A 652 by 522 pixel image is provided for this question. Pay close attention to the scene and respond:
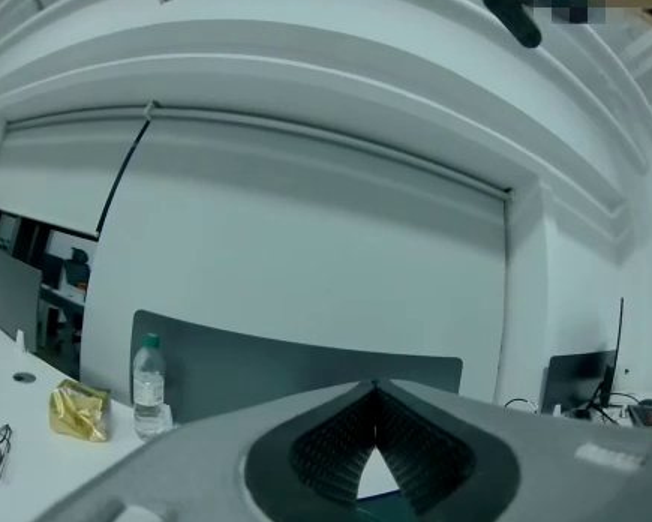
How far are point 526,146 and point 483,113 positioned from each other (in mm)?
303

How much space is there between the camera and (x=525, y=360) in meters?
0.64

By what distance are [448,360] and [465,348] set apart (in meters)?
0.40

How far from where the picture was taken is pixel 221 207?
2.741 ft

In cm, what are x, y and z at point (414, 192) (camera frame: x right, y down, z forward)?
(36.6, -29.8, 89.1)

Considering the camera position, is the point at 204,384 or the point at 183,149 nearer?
the point at 204,384

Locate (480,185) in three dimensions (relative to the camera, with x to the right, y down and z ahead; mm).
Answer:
(723, -382, 895)

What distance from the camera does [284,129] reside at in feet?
2.92

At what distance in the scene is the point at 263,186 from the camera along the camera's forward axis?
0.86m

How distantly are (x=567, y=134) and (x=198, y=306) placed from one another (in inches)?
75.14

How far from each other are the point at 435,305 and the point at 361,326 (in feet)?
1.01

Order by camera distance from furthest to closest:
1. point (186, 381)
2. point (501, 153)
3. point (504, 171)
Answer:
point (504, 171) > point (501, 153) > point (186, 381)

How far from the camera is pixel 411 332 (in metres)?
0.78

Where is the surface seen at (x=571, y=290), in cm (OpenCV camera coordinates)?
(115.3, 13.2, 67.5)

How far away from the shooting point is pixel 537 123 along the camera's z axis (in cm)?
66.9

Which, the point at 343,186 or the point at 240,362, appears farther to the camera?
the point at 343,186

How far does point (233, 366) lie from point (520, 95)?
1538 mm

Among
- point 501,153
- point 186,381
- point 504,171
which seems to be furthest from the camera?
point 504,171

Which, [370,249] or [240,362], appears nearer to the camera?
[240,362]

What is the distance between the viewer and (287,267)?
807 mm

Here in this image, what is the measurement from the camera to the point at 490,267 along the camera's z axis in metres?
0.85

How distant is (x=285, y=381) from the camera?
46.7 cm

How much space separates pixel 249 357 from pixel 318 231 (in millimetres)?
500
